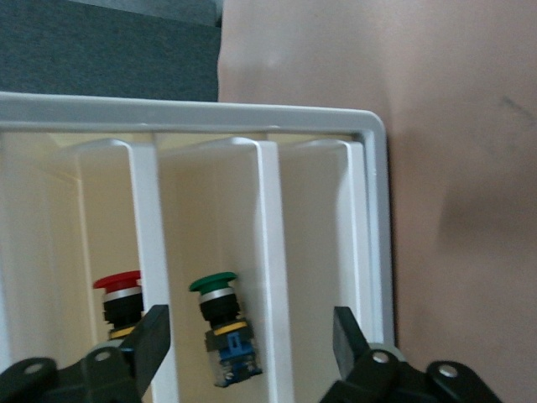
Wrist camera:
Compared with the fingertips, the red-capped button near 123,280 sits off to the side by 9.6 cm to the left.
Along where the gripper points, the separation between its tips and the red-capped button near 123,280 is 7.0 cm.
